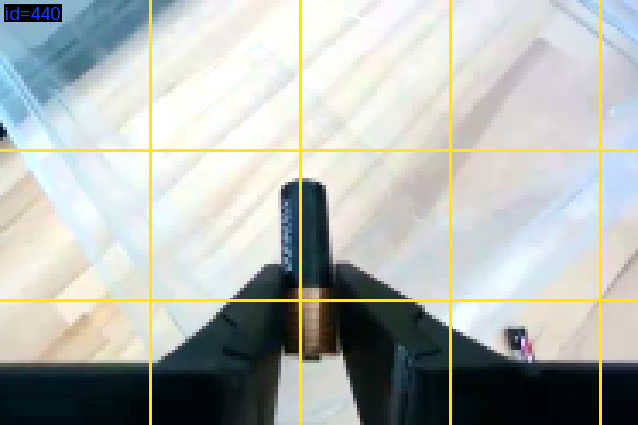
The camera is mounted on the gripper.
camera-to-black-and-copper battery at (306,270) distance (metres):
0.10
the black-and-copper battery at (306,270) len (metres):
0.05
